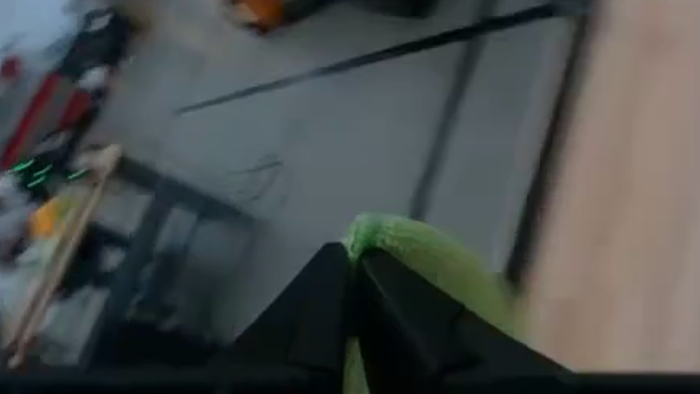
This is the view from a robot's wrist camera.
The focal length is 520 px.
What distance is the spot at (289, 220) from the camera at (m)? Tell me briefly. The spot at (289, 220) is at a depth of 2.85 m.
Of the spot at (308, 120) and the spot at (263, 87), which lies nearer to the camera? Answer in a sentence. Between the spot at (308, 120) and the spot at (263, 87), the one closer to the camera is the spot at (308, 120).
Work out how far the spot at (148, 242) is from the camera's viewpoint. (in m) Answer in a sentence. The spot at (148, 242) lies at roughly 2.84 m from the camera.
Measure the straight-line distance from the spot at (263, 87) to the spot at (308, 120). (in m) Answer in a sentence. The real-world distance between the spot at (263, 87) and the spot at (308, 120) is approximately 0.92 m.
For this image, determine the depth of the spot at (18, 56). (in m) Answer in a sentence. In camera coordinates, the spot at (18, 56) has a depth of 3.68 m.
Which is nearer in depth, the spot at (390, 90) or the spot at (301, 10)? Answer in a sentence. Looking at the spot at (390, 90) and the spot at (301, 10), the camera sits closer to the spot at (390, 90).
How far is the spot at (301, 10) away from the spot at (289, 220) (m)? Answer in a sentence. Measured in 3D, the distance from the spot at (301, 10) to the spot at (289, 220) is 1.48 m.
